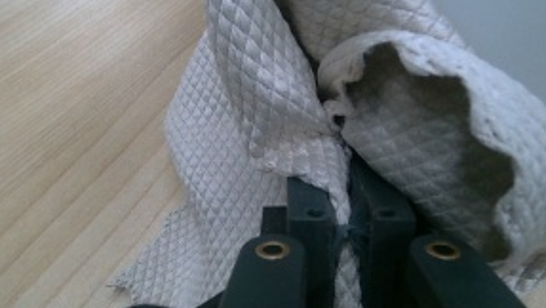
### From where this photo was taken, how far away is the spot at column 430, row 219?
Roughly 81 millimetres

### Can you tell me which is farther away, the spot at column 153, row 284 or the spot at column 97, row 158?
The spot at column 97, row 158

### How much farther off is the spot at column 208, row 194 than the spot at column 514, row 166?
Roughly 60 millimetres

